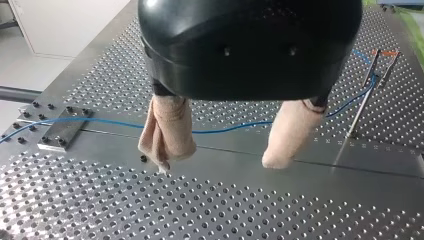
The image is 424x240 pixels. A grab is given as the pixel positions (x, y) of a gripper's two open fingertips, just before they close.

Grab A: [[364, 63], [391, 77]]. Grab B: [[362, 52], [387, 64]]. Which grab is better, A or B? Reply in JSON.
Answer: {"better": "A", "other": "finger_hits_object"}

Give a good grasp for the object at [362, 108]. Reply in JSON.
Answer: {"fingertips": [[360, 60], [400, 79]]}

